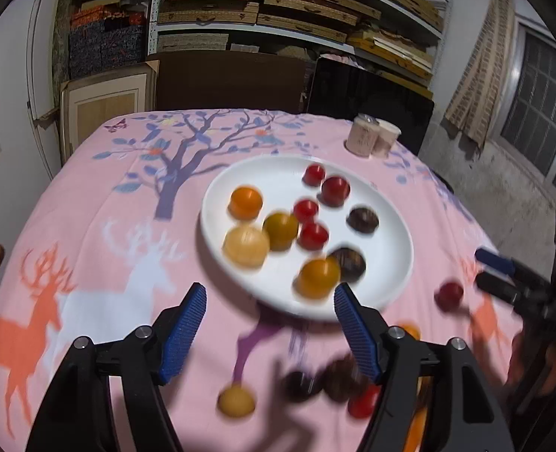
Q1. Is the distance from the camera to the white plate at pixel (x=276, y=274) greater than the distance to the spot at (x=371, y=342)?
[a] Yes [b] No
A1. [a] Yes

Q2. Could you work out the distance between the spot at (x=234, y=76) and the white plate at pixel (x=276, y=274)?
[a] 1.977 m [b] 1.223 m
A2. [b] 1.223 m

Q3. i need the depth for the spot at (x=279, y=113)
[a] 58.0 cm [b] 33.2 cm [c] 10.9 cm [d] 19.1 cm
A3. [a] 58.0 cm

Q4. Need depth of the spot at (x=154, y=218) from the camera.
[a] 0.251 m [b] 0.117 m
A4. [a] 0.251 m

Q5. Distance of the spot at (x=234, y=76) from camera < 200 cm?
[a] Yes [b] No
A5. [a] Yes

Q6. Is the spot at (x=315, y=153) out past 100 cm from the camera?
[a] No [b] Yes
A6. [a] No

